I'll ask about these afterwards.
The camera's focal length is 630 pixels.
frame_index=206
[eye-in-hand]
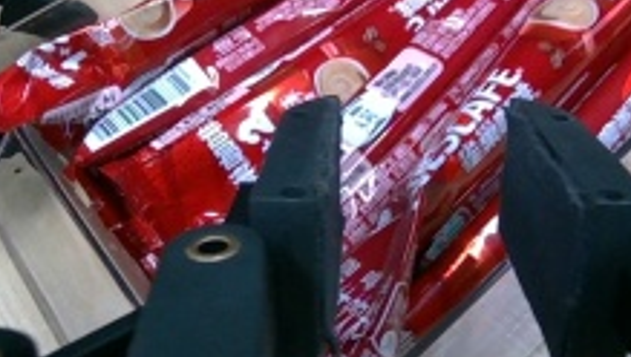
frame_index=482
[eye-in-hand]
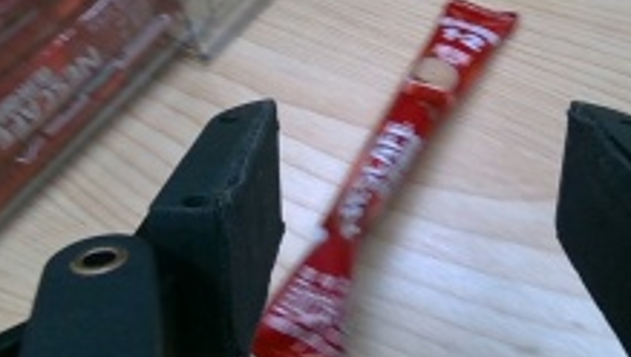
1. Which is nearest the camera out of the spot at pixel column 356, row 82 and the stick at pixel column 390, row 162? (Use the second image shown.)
The stick at pixel column 390, row 162
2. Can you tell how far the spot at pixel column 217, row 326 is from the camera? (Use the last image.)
~3.2 in
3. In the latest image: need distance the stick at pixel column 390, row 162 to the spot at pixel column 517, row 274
~1.8 in
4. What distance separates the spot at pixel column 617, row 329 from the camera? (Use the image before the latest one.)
~3.0 in
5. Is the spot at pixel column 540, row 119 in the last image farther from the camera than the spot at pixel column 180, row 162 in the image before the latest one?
Yes
